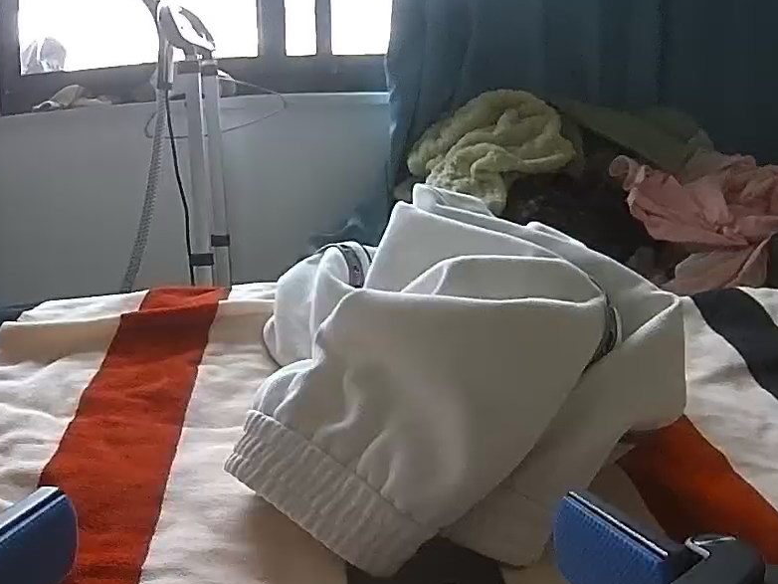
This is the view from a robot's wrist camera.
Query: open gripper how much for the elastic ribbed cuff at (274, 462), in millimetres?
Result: Looks like 42 millimetres.
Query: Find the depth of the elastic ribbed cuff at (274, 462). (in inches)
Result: I'd estimate 16.6 inches.
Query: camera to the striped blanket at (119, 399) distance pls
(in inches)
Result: Roughly 23.2 inches from the viewpoint.
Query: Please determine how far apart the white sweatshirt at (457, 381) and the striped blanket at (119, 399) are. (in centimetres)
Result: It comes to 31.0 centimetres.
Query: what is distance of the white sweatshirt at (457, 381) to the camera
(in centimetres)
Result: 38.6 centimetres.
